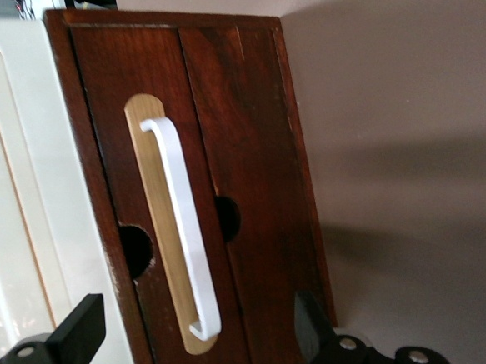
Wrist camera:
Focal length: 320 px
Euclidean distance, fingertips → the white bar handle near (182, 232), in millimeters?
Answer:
Approximately 60 mm.
